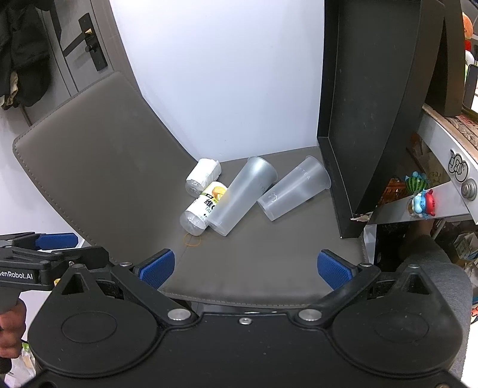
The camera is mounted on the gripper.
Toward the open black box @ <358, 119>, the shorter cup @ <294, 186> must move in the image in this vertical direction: up.
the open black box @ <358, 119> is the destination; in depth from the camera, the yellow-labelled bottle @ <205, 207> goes closer
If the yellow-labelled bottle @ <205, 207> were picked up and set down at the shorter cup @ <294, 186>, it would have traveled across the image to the right.
